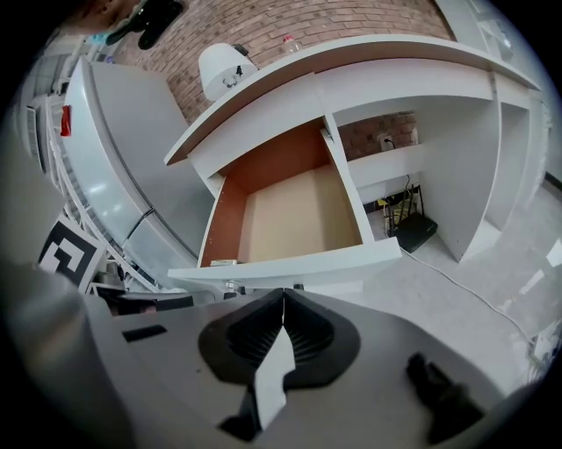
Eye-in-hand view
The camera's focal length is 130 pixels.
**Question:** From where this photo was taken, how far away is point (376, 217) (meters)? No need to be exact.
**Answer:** Approximately 0.80 m

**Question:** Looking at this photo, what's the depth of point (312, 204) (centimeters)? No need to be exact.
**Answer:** Approximately 29 cm

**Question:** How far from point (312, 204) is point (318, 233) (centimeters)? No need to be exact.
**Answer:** Approximately 7 cm

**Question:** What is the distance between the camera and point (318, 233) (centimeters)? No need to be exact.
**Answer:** Approximately 26 cm

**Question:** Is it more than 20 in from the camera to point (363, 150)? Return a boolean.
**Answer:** True

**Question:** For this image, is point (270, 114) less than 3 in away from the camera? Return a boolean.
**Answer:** False

